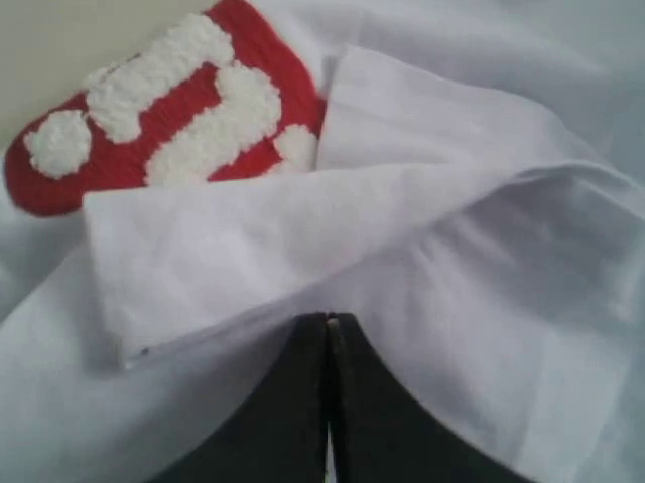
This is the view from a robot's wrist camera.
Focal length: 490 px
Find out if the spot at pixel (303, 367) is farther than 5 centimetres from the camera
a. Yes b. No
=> a. Yes
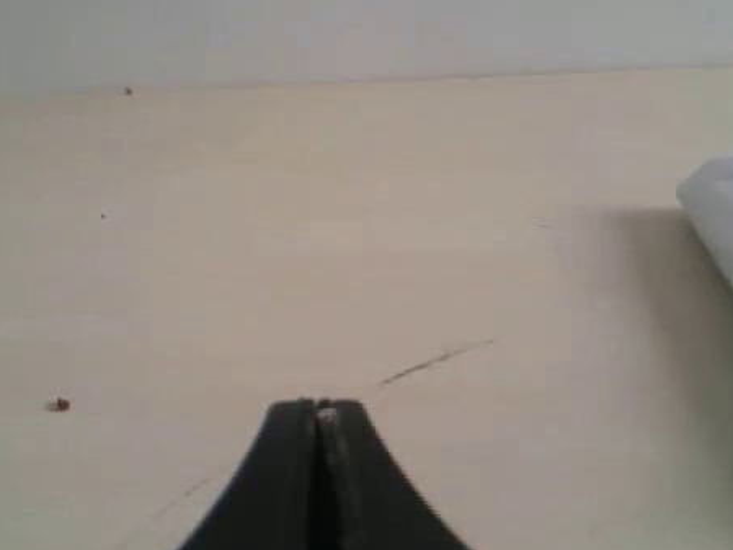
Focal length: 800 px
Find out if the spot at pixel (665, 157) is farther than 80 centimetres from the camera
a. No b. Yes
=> a. No
